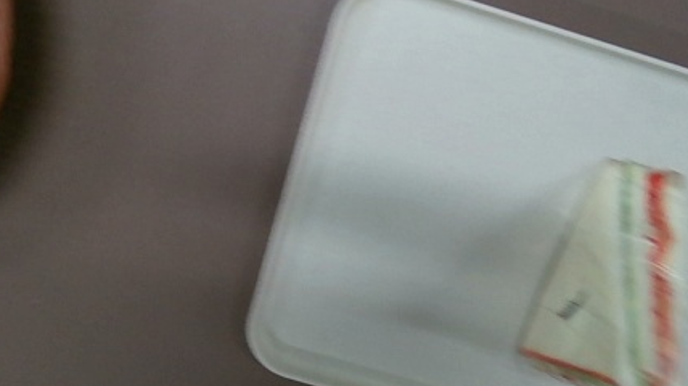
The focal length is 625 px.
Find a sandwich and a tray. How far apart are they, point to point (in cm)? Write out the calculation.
Sandwich: pixel (614, 287), depth ≈ 39.8 cm
Tray: pixel (418, 127), depth ≈ 39.0 cm
Gap across the image ≈ 16.2 cm
Depth gap = 39.8 − 39.0 = 0.8 cm
Distance = √(gap across the image² + depth gap²) = √(16.2² + 0.8²) = 16.2 cm
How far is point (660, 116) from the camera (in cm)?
38.2
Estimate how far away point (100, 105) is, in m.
0.396
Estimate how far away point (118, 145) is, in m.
0.402
